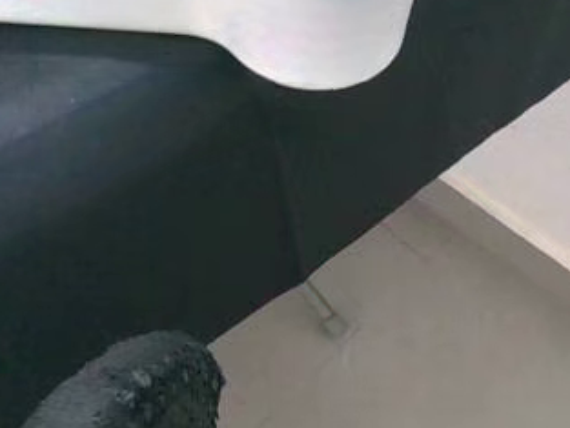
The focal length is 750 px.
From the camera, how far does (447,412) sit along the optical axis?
0.86 metres

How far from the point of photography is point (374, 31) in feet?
0.73

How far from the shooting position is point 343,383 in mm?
879

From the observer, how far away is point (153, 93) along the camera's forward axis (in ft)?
0.77

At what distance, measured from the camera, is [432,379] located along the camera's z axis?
2.885 ft

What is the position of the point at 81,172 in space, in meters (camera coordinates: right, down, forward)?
(-0.058, -0.012, 0.227)

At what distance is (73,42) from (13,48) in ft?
0.06

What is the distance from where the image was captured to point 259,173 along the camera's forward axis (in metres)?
0.27

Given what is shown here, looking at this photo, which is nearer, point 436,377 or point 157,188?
point 157,188

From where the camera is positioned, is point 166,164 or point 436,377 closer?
point 166,164

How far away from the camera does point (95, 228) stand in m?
0.24

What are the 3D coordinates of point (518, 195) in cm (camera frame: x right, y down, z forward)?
(29.9, -2.5, 91.7)

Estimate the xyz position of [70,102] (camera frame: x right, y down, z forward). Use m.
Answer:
(-0.060, -0.031, 0.227)

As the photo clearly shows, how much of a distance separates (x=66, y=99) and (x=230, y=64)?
50 millimetres

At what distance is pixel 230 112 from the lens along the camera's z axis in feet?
0.81

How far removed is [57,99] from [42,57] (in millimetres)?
15

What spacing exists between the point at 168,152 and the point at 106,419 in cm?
16.9

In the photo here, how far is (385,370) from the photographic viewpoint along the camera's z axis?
0.89 metres
